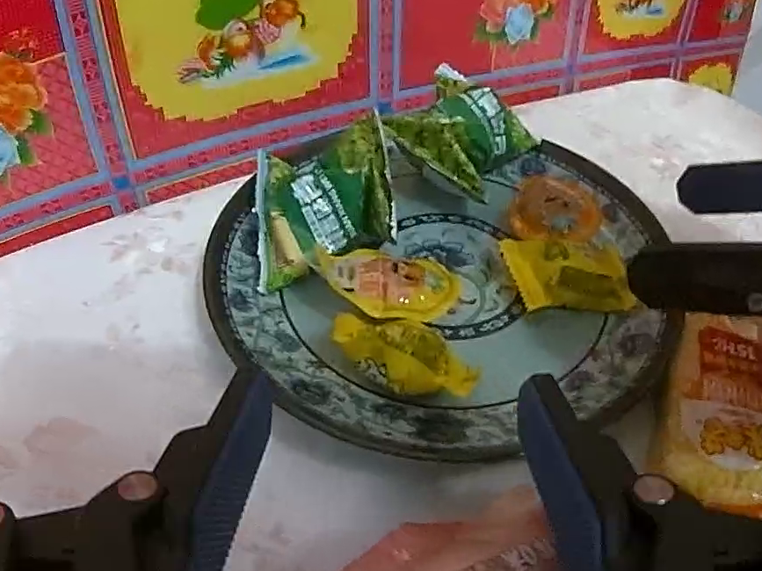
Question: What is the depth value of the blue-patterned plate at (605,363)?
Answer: approximately 161 mm

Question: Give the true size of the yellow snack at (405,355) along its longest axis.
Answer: approximately 45 mm

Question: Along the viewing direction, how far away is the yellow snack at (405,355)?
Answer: approximately 151 mm

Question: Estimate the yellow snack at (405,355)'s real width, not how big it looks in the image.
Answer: approximately 21 mm

